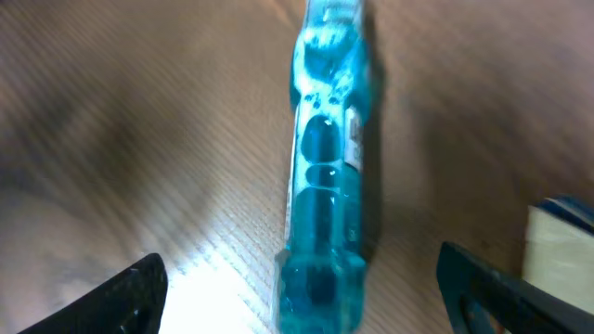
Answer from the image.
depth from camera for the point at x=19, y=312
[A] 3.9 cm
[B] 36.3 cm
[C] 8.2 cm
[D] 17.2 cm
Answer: [D] 17.2 cm
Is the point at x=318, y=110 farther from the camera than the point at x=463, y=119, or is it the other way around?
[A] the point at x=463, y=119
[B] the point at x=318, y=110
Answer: [A] the point at x=463, y=119
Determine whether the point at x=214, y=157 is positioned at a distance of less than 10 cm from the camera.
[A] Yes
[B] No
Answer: [B] No
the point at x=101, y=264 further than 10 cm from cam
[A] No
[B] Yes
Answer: [B] Yes
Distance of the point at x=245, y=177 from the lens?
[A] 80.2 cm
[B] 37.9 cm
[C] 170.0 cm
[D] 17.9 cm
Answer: [D] 17.9 cm
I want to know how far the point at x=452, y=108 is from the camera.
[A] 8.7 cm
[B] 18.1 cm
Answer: [B] 18.1 cm
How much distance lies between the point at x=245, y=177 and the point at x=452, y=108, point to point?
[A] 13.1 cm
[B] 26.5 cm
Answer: [A] 13.1 cm
